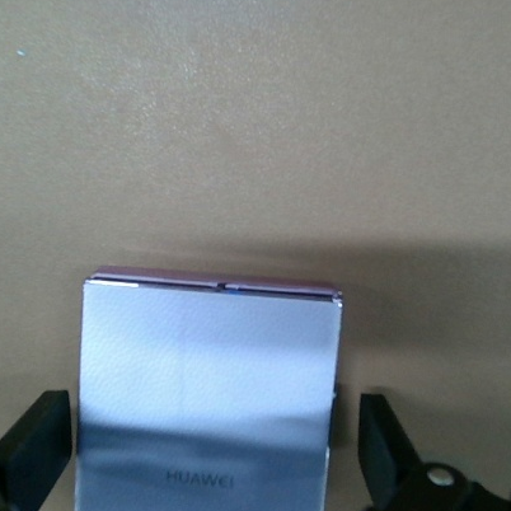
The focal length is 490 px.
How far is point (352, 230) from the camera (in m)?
0.15
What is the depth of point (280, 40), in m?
0.15
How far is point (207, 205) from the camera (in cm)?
15.3
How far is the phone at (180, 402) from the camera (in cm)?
14.4
